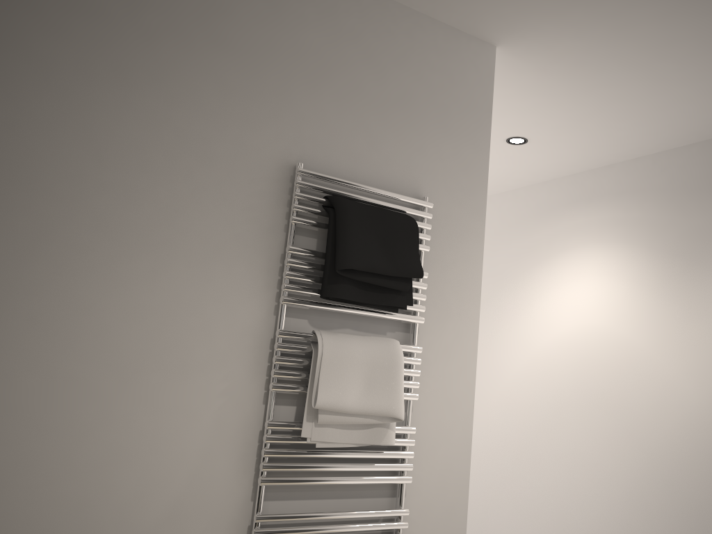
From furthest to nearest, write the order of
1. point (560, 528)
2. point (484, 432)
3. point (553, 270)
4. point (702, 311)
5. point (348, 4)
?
point (484, 432) > point (553, 270) > point (560, 528) > point (702, 311) > point (348, 4)

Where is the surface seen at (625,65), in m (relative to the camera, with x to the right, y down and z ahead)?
(0.99, -0.66, 2.26)

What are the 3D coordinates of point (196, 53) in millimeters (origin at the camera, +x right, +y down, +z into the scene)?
(-424, -513, 1638)

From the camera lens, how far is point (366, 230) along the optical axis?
5.60 ft

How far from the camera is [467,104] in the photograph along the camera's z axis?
2116 mm

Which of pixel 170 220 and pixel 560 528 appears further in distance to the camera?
pixel 560 528

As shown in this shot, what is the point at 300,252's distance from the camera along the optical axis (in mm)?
1681

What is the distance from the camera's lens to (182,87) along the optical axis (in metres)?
1.61

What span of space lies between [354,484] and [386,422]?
7.4 inches

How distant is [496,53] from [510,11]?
11.0 inches

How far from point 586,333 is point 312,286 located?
203 centimetres

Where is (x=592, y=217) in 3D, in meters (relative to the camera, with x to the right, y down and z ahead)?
(1.28, -0.16, 3.33)

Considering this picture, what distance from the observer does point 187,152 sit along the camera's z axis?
1596 millimetres

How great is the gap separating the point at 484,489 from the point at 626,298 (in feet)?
4.72

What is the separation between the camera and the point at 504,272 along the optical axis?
12.6 feet

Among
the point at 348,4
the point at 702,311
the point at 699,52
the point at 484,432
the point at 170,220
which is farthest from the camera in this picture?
the point at 484,432

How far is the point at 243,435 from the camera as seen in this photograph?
5.22ft

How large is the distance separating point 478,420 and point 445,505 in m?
1.99

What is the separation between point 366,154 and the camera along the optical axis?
6.17 feet

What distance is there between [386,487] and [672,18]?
1697mm

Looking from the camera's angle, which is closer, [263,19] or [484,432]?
[263,19]

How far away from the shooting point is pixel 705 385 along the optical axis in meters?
2.65

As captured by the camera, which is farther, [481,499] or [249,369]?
[481,499]
